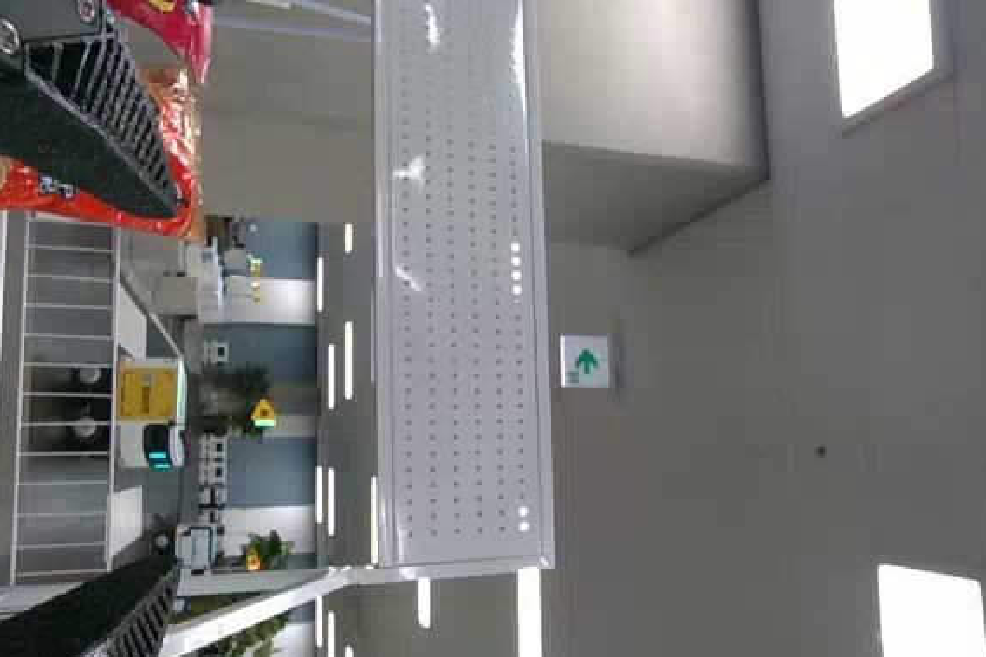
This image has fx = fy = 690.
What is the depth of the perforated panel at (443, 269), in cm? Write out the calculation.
Physical size ≈ 18.9 cm
Edge pixels: (376, 271), (544, 268)
Apparent size = √((544 - 376)² + (271 - 268)²) = 168 px
Depth = focal length · physical size / apparent size = 690 · 18.9 / 168 = 77.6 cm
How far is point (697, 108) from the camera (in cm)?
203.7
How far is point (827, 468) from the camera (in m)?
1.821
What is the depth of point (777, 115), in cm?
204.2
